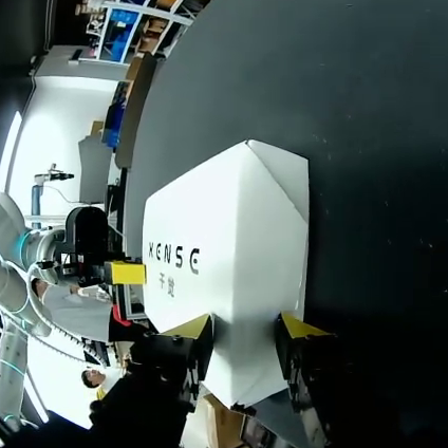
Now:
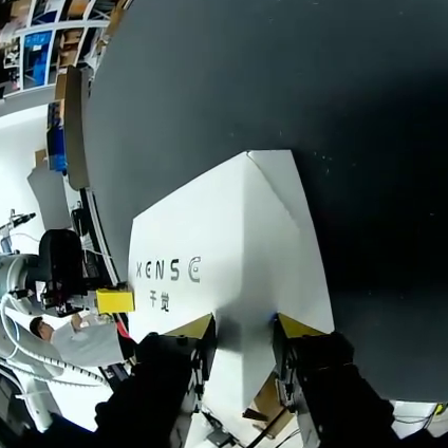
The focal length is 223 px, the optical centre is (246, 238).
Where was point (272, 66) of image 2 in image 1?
[300, 59]
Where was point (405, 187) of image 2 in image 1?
[419, 188]
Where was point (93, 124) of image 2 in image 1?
[149, 106]
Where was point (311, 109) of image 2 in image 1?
[326, 98]
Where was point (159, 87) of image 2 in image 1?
[206, 77]
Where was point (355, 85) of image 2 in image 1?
[375, 75]
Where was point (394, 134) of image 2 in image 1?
[412, 125]
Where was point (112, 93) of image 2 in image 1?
[171, 80]
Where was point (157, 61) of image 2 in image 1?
[212, 55]
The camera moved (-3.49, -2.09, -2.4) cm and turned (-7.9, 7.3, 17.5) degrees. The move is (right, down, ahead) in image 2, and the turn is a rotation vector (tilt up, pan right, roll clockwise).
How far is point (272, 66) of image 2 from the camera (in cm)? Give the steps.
In image 1: (300, 59)
Lens distortion: too large to triangulate
Depth by eye: about 12.1 cm
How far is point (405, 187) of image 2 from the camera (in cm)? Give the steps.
In image 1: (419, 188)
Lens distortion: too large to triangulate
Depth by eye: about 9.5 cm
